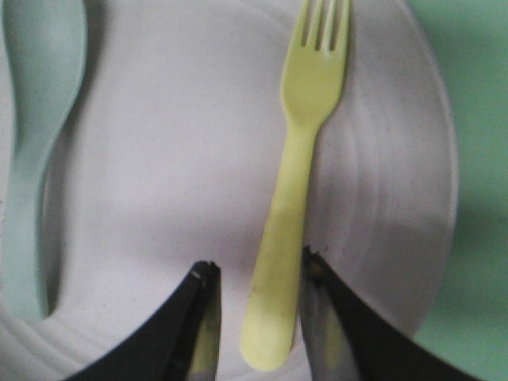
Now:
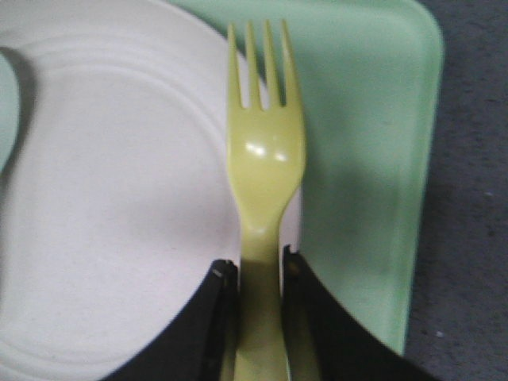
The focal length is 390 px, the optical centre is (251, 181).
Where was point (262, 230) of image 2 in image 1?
moved
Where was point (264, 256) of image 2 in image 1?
moved
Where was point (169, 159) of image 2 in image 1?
[270, 110]
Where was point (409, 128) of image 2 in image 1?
out of view
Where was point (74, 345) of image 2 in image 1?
hidden
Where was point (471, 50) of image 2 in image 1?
out of view
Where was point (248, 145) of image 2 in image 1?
moved
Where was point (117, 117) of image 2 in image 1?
[206, 55]
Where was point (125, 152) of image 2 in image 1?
[215, 101]
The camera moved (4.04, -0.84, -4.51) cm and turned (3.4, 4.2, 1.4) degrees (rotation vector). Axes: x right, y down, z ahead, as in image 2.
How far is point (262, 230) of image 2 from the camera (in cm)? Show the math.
Same point in image 1: it moved, so can't triangulate
Depth ≈ 11.1 cm
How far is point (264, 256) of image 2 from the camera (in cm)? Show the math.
Same point in image 1: it moved, so can't triangulate
Depth ≈ 11.0 cm
